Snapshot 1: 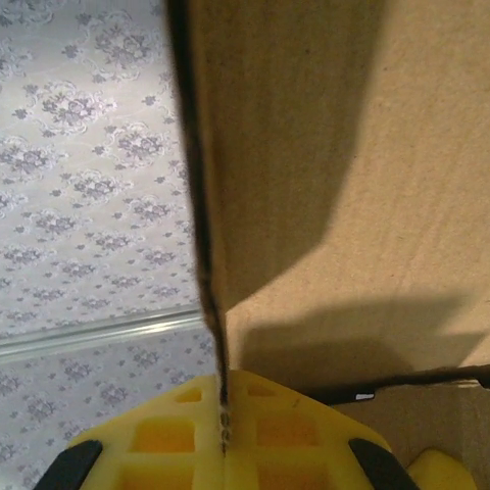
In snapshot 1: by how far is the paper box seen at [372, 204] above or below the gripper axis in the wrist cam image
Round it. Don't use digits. four centimetres up
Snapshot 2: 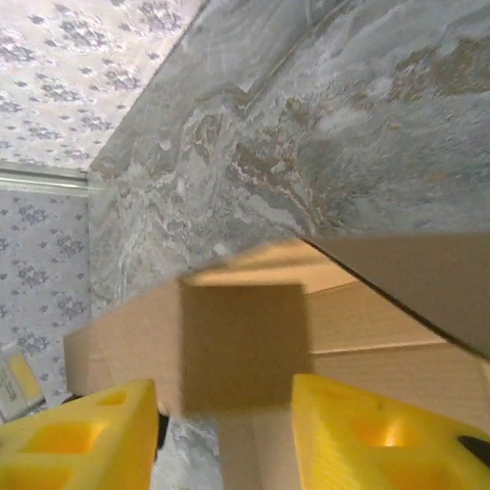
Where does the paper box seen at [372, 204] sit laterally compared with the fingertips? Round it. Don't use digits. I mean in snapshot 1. three centimetres to the right
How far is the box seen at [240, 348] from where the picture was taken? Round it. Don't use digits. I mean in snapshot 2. eleven centimetres
